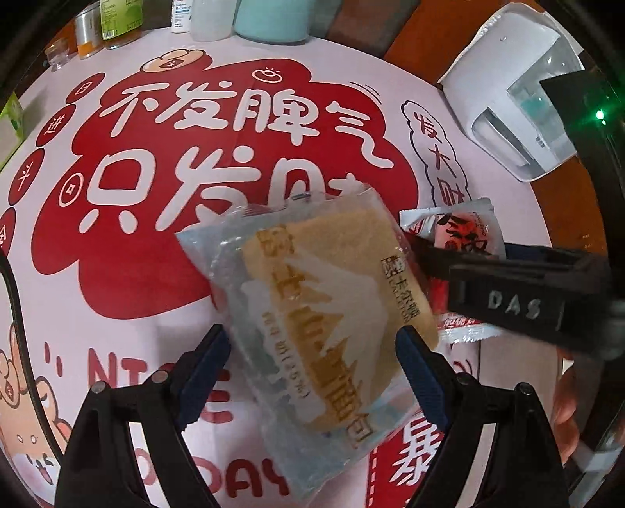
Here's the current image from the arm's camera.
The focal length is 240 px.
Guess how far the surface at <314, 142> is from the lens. 17.6 cm
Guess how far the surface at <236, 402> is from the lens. 10.9 cm
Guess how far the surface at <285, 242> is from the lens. 10.9 cm
